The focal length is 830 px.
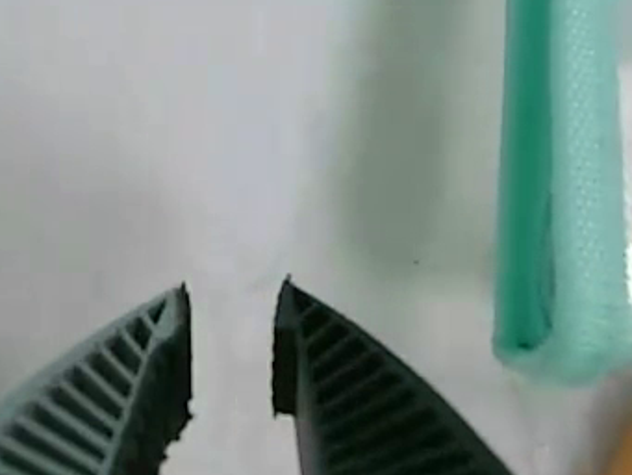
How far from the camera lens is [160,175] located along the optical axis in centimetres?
18.4

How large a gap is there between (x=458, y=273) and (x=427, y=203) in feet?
0.056

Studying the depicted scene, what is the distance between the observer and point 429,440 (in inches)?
4.12

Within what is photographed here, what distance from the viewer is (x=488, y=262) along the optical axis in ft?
0.631

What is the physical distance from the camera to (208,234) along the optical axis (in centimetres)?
18.4

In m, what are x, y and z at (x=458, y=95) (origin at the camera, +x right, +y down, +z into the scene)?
(0.032, -0.032, 0.193)

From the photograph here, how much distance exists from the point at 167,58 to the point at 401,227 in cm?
6.5

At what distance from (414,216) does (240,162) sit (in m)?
0.041

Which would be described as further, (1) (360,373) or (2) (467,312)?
(2) (467,312)

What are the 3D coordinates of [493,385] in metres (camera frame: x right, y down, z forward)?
(0.038, 0.032, 0.189)

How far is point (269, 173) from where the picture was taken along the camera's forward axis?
18.7cm

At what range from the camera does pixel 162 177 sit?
18.4 centimetres

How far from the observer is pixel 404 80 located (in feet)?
0.629

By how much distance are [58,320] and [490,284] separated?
0.095 metres

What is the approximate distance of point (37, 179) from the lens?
0.181 m

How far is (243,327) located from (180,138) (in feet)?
0.145

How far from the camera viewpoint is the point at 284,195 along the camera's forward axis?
0.186 m

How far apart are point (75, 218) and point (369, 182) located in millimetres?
66

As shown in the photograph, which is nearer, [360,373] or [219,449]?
[360,373]

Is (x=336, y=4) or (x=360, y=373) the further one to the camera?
(x=336, y=4)

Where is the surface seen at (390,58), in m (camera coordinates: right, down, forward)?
(0.017, -0.041, 0.192)
